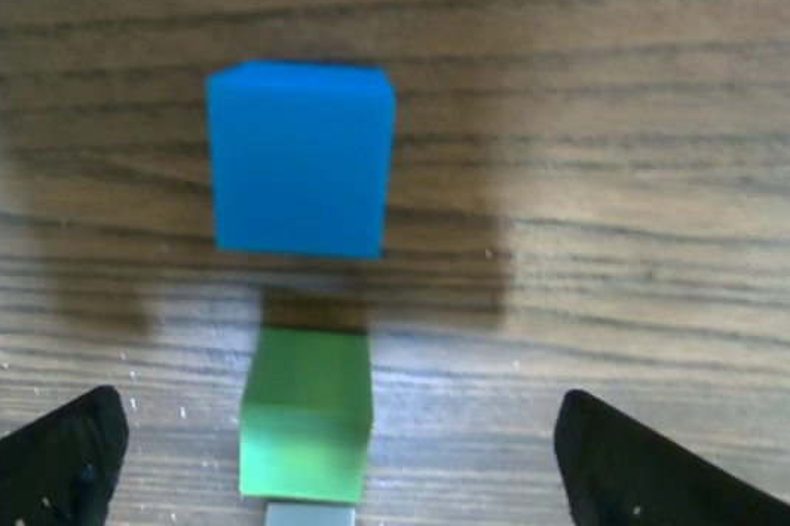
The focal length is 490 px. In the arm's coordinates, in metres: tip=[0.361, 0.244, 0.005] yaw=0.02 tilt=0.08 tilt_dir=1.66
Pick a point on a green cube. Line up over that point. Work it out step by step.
Green cube: at (308, 393)
Spot straight below the gripper: (342, 413)
Gap right in the picture ≈ -0.007 m
Gap up in the picture ≈ 0.006 m
Picture right, in the arm's axes = (cos(yaw), sin(yaw)) = (cos(0.02), sin(0.02)) = (1.000, 0.020)
Picture up, in the arm's axes = (-sin(yaw), cos(yaw)) = (-0.020, 1.000)
Move = gap right × picture right + gap up × picture up = -0.007 × (1.000, 0.020) + 0.006 × (-0.020, 1.000) = (-0.007, 0.006) m
Goal = tip + move = (0.361, 0.244) + (-0.007, 0.006) = (0.354, 0.250) m
Distance to move = √((-0.007)² + 0.006²) = 0.009 m
Lined up already (within 0.02 m)? 0.009 < 0.02, so yes
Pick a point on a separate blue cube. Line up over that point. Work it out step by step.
Separate blue cube: at (302, 116)
Spot straight below the gripper: (342, 413)
Gap right in the picture ≈ -0.007 m
Gap up in the picture ≈ 0.060 m
Picture right, in the arm's axes = (cos(yaw), sin(yaw)) = (cos(0.02), sin(0.02)) = (1.000, 0.020)
Picture up, in the arm's axes = (-sin(yaw), cos(yaw)) = (-0.020, 1.000)
Move = gap right × picture right + gap up × picture up = -0.007 × (1.000, 0.020) + 0.060 × (-0.020, 1.000) = (-0.008, 0.060) m
Goal = tip + move = (0.361, 0.244) + (-0.008, 0.060) = (0.353, 0.304) m
Distance to move = √((-0.008)² + 0.060²) = 0.061 m
Lined up already (within 0.02 m)? 0.061 ≥ 0.02, so no
